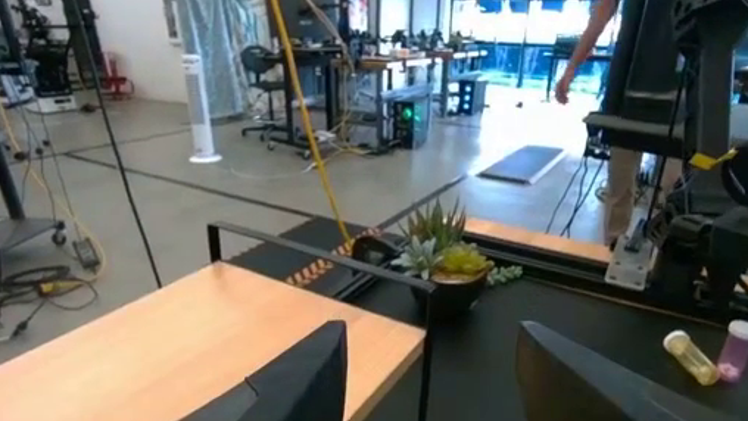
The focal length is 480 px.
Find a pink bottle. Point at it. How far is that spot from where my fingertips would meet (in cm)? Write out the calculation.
Where the fingertips would meet: pixel (433, 350), depth ≈ 11.0 cm
Pink bottle: pixel (744, 336), depth ≈ 47.3 cm
Ahead = object depth − fingertip depth = 47.3 − 11.0 = 36.3 cm
Right of the fingertips ≈ 34.5 cm
Down from the fingertips ≈ 5.1 cm
Distance = √(ahead² + right² + down²) = √(36.3² + 34.5² + 5.1²) = 50.3 cm
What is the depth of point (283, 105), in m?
5.13
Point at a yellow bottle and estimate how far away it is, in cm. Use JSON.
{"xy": [682, 349], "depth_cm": 51.7}
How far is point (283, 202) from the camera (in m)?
3.40
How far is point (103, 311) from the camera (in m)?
2.13
